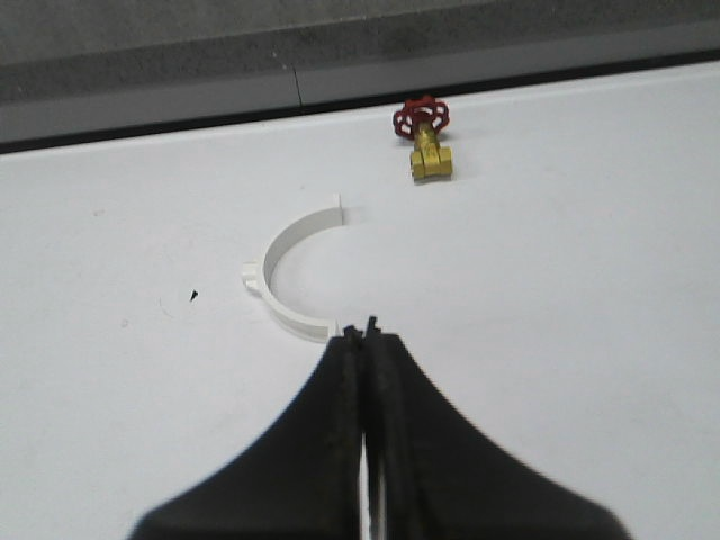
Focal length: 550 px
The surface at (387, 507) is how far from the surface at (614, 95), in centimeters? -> 55.4cm
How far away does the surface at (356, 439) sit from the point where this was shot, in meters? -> 0.082m
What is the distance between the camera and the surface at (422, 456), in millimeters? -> 73mm
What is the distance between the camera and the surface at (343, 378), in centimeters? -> 10.2cm
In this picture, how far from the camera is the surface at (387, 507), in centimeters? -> 7.8cm
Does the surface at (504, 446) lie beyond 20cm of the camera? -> yep
